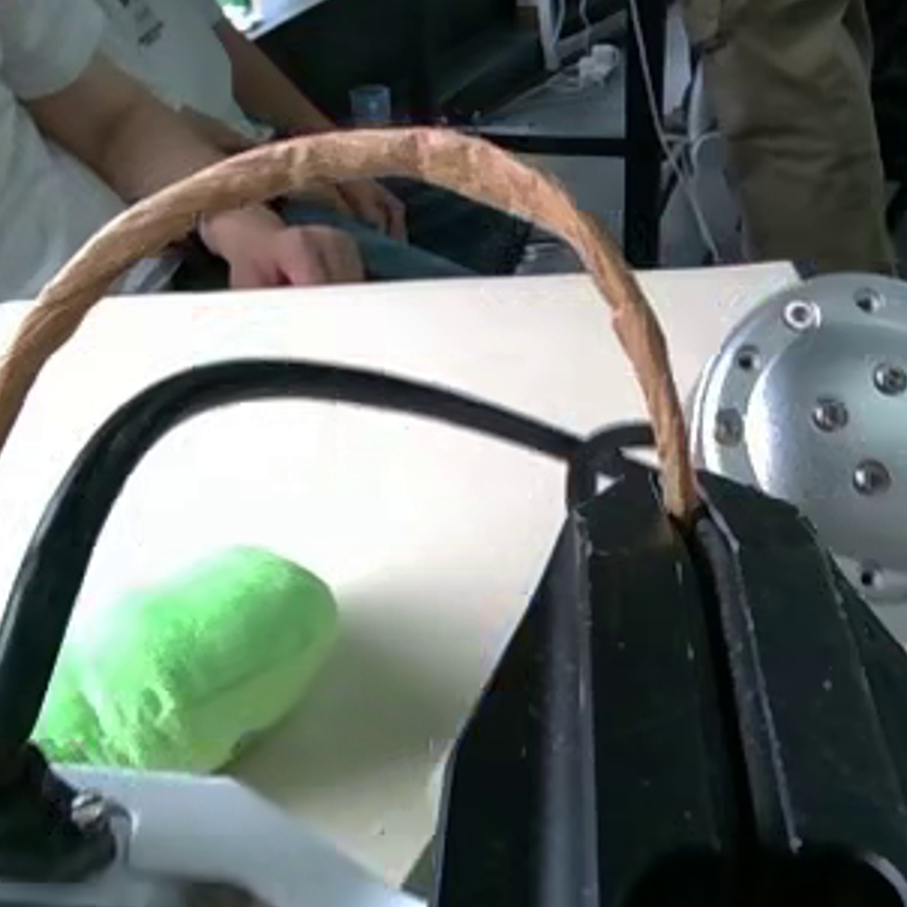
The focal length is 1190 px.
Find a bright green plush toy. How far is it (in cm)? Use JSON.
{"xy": [205, 659], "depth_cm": 26.6}
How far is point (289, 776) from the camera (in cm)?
29.4
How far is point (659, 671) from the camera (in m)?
0.067
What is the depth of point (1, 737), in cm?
11.0
